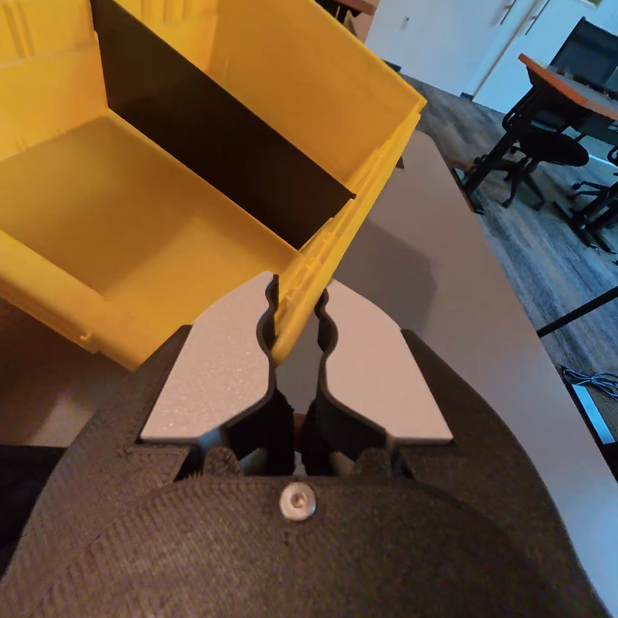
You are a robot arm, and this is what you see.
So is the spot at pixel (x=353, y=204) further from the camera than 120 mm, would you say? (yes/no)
Yes.
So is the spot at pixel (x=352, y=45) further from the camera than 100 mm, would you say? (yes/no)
Yes.
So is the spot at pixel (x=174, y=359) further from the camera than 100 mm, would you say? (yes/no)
No.
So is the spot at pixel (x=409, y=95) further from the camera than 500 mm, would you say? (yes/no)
No.
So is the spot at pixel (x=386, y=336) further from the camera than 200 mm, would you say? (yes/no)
No.
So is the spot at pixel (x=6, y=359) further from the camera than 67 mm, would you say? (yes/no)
Yes.
